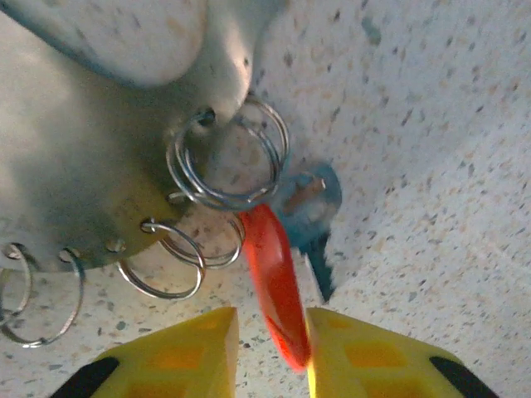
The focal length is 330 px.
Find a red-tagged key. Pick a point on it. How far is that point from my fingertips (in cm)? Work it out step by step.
Where the fingertips would meet: pixel (271, 322), depth ~ 9.3 cm
Red-tagged key: pixel (266, 245), depth ~ 8.4 cm
Ahead = object depth - fingertip depth = 8.4 - 9.3 = -0.9 cm
Right of the fingertips ~ -0.1 cm
Down from the fingertips ~ -2.4 cm
Total distance = sqrt(ahead**2 + right**2 + down**2) = sqrt((-0.9)**2 + (-0.1)**2 + (-2.4)**2) = 2.6 cm
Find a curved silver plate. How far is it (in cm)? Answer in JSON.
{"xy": [84, 173], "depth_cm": 7.0}
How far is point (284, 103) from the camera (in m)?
0.077
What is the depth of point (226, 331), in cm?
7.5
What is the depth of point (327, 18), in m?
0.071
